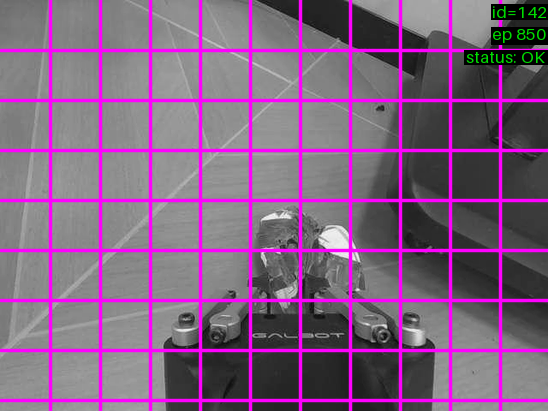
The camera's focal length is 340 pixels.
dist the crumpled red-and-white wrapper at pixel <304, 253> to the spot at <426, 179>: 9.6 cm
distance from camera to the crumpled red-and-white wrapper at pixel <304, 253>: 21.9 cm
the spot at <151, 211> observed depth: 25.4 cm
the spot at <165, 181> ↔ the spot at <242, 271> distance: 10.0 cm
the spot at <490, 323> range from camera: 27.1 cm
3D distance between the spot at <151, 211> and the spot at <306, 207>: 13.0 cm
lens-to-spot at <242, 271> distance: 24.2 cm
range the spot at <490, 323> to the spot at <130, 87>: 39.8 cm
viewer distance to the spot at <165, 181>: 27.6 cm
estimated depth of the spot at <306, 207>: 30.1 cm
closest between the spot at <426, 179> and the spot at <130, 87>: The spot at <426, 179>
